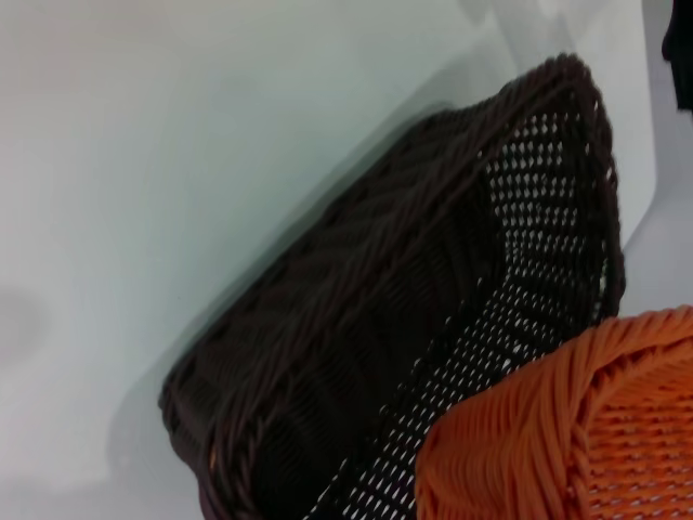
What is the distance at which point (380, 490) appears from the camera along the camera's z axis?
39.9 cm

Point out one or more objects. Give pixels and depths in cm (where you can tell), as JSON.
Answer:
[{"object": "brown basket", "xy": [368, 324], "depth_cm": 39.1}, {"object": "orange basket", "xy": [574, 432]}]

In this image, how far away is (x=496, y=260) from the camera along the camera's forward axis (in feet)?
1.517

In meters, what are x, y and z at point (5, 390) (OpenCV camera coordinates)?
(-0.134, 0.050, 0.255)

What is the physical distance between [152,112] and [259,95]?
0.185ft

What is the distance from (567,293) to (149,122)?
0.296 m

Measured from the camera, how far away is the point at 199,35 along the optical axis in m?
0.284

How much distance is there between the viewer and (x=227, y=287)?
321mm

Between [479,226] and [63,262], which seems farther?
[479,226]

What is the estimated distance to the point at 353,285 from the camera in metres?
0.244

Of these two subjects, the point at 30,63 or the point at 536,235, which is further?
the point at 536,235

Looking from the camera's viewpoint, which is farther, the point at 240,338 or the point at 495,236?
the point at 495,236

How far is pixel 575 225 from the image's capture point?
419 millimetres

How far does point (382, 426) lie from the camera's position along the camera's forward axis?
0.414 meters

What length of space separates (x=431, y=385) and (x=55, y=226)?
0.260 metres

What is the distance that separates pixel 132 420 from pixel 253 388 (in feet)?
0.344

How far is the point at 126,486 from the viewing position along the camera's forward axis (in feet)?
0.993

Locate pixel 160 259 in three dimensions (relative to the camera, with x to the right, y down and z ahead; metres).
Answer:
(-0.085, -0.001, 0.291)
